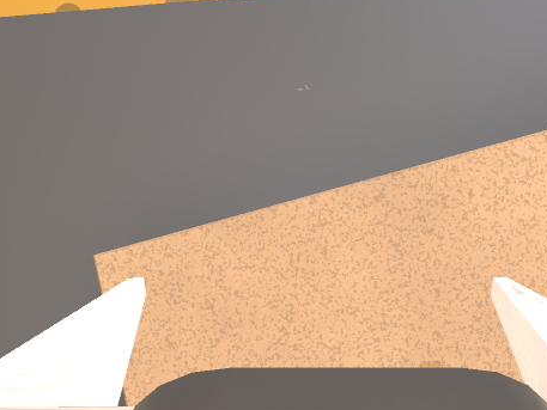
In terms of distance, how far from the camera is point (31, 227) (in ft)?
0.76

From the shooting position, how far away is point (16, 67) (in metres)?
0.24

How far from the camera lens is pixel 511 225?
0.593ft

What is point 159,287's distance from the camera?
0.619 feet

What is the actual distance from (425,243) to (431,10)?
9.7 centimetres

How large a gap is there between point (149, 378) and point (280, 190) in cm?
8.1

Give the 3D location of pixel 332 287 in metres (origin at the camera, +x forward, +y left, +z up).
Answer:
(0.184, -0.018, -0.025)

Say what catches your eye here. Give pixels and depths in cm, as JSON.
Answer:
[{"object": "box", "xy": [415, 261], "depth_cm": 18.2}]

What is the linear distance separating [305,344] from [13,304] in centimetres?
11.8

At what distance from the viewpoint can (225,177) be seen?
226 millimetres

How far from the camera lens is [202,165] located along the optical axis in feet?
0.74

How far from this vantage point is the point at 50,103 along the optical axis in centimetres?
23.5

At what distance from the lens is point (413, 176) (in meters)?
0.18

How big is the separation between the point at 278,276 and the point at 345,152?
61 millimetres

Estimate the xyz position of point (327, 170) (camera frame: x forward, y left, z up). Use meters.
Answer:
(0.222, -0.020, 0.013)
